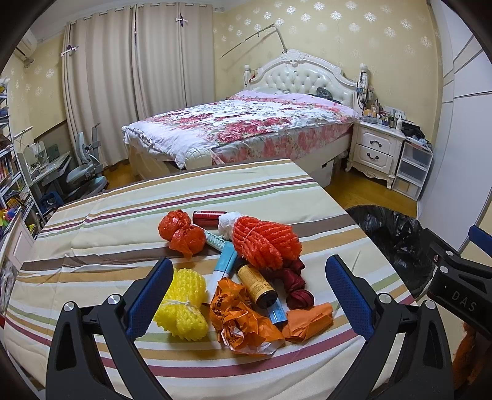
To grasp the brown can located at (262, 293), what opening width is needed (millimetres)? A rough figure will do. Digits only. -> 23
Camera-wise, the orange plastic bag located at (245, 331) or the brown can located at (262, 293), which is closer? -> orange plastic bag
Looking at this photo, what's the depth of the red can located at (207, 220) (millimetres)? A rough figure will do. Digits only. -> 285
